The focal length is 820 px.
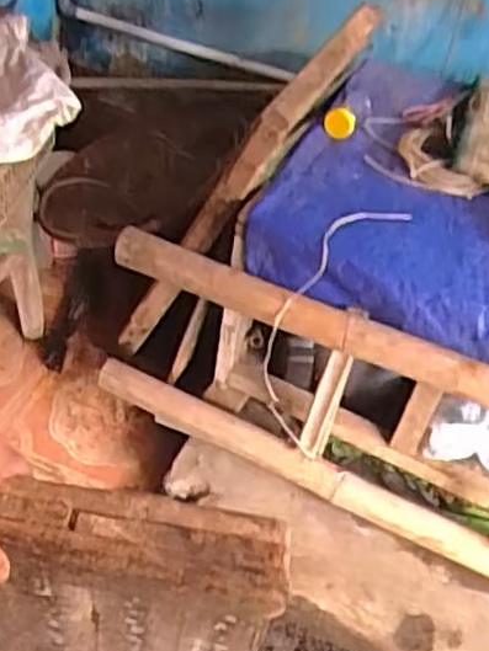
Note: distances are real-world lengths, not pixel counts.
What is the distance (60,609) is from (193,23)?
1.73 metres

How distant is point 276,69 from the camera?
2.04 metres

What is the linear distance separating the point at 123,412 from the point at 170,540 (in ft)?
4.13

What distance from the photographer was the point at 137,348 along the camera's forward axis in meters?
1.86

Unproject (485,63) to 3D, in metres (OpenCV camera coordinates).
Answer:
(0.529, -0.573, 1.952)

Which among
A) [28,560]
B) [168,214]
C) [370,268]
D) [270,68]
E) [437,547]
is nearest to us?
[28,560]

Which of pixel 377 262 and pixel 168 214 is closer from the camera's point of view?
pixel 377 262

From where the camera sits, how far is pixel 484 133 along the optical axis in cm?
163.3

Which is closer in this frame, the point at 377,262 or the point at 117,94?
the point at 377,262

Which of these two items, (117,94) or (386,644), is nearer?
(386,644)

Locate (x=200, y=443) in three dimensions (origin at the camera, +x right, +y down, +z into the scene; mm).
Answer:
(-92, 246, 1675)

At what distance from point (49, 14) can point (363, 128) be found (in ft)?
3.18

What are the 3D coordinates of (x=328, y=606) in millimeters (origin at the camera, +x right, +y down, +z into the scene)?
(155, 517, 1472)

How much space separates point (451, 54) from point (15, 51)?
0.97 metres

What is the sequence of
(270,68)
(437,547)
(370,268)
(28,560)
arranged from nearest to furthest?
(28,560) → (370,268) → (437,547) → (270,68)

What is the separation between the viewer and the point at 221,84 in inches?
82.61

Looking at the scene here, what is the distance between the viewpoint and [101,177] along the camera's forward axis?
1924mm

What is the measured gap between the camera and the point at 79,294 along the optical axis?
6.841 feet

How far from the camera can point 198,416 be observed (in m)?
1.65

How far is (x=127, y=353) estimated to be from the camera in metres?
1.89

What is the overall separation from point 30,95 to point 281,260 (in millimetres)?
513

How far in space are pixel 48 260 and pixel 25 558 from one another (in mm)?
1616

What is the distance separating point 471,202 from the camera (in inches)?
60.90
